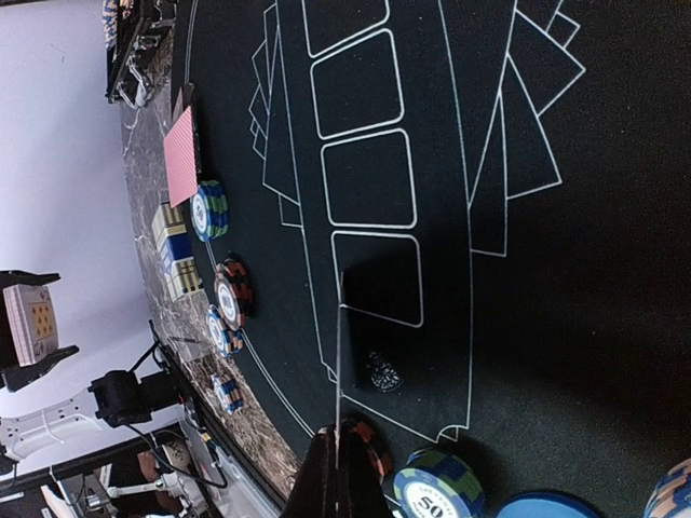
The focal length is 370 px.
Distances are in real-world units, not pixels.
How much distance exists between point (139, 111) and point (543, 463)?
53.8 cm

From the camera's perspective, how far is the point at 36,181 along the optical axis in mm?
526

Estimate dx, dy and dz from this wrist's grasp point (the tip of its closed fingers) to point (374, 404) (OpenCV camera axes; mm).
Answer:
(17, 13, 65)

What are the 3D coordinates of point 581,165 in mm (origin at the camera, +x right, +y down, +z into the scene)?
(58, -22, 73)

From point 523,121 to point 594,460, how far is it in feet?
0.325

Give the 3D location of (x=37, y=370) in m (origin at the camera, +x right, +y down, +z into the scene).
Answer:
(-0.265, 0.099, 0.244)

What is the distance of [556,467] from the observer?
0.091 meters

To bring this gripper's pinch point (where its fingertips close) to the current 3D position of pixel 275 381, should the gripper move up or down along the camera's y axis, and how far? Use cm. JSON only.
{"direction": "down", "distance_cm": 3.0}

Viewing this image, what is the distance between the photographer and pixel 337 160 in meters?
0.141

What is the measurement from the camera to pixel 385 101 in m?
0.115

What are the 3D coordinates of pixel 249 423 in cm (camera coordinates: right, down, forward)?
(-8.2, 15.6, 32.4)

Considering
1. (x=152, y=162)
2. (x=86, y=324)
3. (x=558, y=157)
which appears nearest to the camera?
(x=558, y=157)

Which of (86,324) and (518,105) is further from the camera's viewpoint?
(86,324)

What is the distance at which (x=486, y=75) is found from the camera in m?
0.086

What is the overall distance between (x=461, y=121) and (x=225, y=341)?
0.742 feet

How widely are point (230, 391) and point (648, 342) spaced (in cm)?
32.4

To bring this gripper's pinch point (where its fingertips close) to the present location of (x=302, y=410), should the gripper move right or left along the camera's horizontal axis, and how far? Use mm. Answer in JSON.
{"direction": "left", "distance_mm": 21}

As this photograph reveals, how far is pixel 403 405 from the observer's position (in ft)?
0.469

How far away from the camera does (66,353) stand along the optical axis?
0.256 metres

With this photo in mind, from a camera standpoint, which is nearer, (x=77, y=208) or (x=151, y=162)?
(x=151, y=162)

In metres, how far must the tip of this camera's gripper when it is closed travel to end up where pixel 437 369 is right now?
0.049

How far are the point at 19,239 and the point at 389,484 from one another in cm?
73.7

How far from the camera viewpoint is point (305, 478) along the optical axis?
68 millimetres

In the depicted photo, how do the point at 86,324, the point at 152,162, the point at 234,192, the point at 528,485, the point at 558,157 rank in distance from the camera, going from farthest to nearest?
the point at 86,324
the point at 152,162
the point at 234,192
the point at 528,485
the point at 558,157

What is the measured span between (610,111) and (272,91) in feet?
0.479

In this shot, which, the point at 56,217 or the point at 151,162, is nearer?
the point at 151,162

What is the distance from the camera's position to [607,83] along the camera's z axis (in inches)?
2.43
